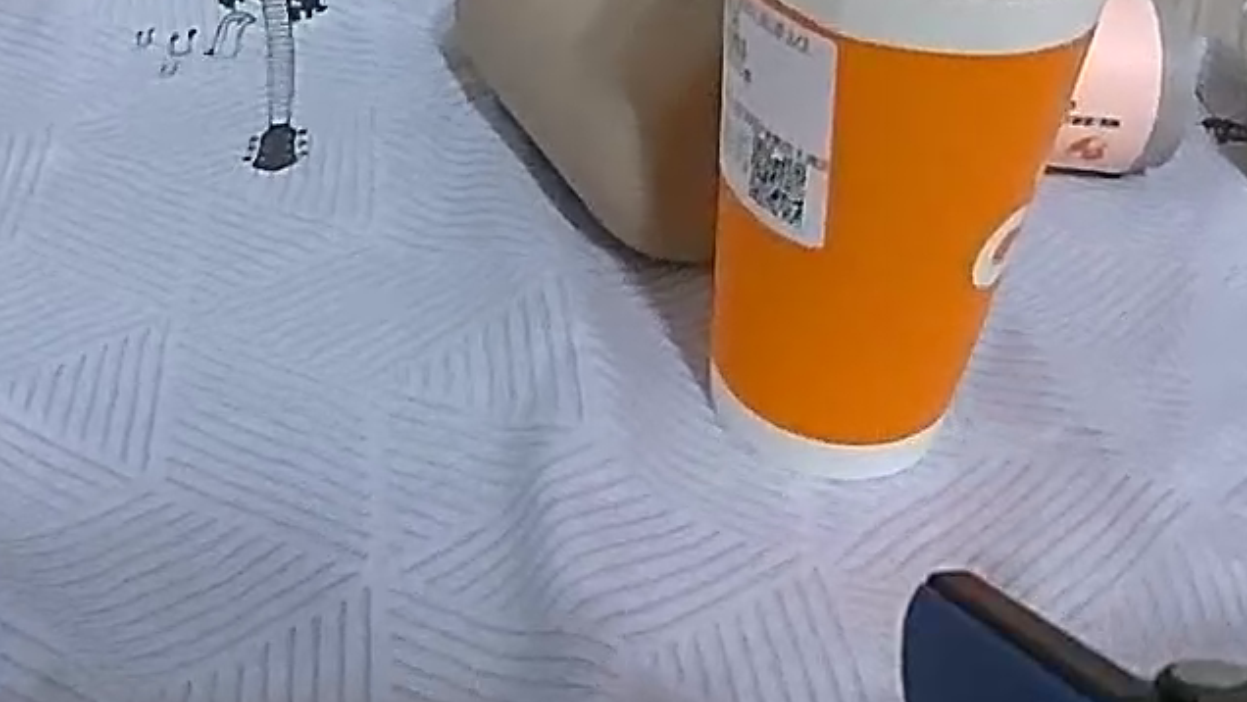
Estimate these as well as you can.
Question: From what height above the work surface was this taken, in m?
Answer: The camera is at 0.231 m.

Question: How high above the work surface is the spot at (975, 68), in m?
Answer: It's 0.110 m up.

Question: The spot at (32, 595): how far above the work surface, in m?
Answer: Its height is 0.000 m.

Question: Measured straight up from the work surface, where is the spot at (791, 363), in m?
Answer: It's 0.028 m up.

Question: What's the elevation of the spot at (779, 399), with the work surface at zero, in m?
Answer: Its height is 0.016 m.

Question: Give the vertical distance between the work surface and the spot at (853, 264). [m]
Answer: It's 0.060 m up.

